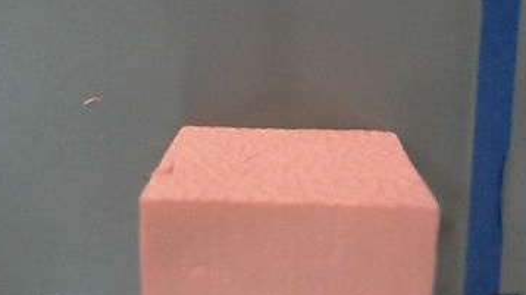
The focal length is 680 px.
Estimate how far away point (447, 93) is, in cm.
18.9
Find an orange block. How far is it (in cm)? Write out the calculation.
Pixel: (290, 239)
Opposite edges: (141, 272), (434, 272)
Size in pixels = 434 − 141 = 293 px
Real size ≈ 5.9 cm
Depth = focal length × real size ÷ size in pixels = 680 × 5.9 ÷ 293 = 13.7 cm
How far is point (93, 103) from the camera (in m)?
0.197
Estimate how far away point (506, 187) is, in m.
0.193
